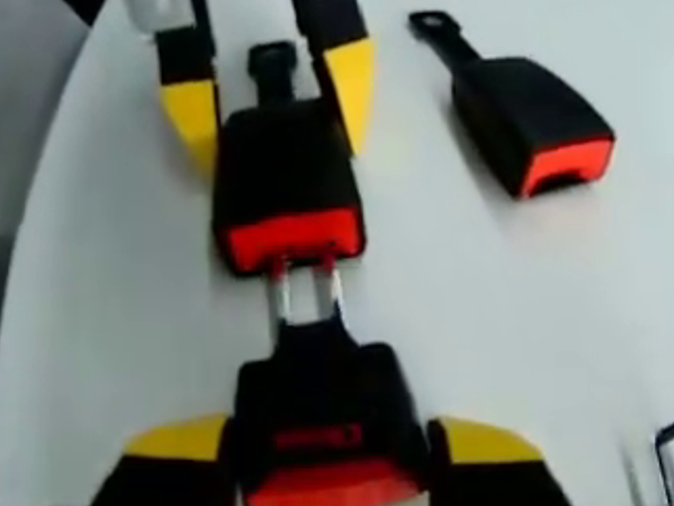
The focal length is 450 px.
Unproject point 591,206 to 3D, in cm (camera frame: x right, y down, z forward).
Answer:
(11.1, -1.9, 17.1)

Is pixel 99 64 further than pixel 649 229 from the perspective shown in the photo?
Yes

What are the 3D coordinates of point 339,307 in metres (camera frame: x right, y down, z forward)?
(0.001, 0.018, 0.145)

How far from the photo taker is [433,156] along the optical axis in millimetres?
191

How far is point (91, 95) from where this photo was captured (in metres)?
0.246

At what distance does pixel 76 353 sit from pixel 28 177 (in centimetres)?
15.4

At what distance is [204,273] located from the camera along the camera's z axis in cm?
16.7

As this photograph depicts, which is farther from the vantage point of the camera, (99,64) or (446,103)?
(99,64)

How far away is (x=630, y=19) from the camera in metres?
0.267

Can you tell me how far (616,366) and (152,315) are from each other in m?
0.173

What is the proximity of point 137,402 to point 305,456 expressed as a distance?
72mm

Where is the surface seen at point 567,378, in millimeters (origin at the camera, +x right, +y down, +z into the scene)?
(79, 44, 134)

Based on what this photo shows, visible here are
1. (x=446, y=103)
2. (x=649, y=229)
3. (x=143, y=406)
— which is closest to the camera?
(x=143, y=406)

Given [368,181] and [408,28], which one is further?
[408,28]

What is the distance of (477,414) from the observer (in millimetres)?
131

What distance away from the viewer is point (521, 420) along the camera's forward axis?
128 mm

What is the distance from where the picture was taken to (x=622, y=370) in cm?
13.2

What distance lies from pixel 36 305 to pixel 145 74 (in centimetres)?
16.3

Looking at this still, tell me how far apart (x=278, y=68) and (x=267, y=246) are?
0.384ft

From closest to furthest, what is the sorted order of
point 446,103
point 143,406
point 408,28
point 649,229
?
point 143,406, point 649,229, point 446,103, point 408,28

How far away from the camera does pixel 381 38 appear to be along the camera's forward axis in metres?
0.246

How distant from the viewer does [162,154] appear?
20.6cm

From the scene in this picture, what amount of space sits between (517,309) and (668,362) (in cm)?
6.8
